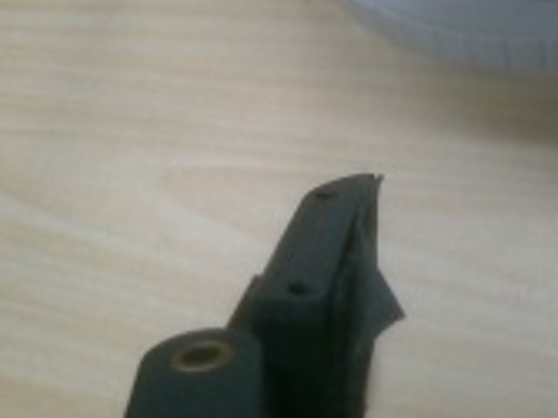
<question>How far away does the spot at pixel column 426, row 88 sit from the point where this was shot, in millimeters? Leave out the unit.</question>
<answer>213</answer>
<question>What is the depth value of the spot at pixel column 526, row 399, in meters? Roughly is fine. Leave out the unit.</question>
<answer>0.17</answer>
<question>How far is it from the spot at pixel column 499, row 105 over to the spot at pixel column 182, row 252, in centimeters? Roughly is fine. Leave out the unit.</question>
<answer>10</answer>
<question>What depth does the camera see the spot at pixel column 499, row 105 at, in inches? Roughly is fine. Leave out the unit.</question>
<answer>8</answer>
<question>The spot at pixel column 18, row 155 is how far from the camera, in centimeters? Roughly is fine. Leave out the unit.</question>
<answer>26</answer>
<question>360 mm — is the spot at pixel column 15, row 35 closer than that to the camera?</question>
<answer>Yep.</answer>
